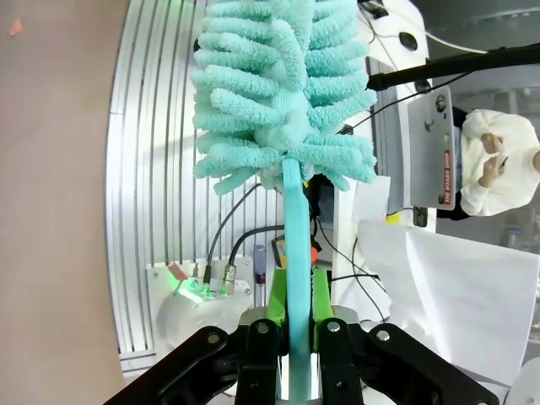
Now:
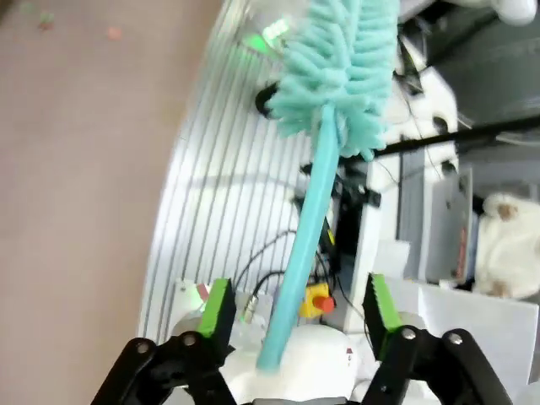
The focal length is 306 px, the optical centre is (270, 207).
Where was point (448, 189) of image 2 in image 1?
[425, 109]
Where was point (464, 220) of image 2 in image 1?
[446, 143]
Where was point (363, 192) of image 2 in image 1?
hidden
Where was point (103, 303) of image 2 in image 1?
[73, 321]
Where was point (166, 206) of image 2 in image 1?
[117, 191]
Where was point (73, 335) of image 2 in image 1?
[56, 359]
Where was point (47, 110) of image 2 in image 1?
out of view
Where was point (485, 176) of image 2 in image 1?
[462, 85]
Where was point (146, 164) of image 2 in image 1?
[75, 164]
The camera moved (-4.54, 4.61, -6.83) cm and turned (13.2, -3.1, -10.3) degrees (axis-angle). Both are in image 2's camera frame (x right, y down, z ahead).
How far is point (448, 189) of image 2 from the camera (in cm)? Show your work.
In image 1: (425, 109)
Lens distortion: too large to triangulate
Depth by eye ≈ 88.4 cm
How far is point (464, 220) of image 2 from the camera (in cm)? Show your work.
In image 1: (446, 143)
Lens distortion: too large to triangulate
Depth by eye ≈ 77.7 cm
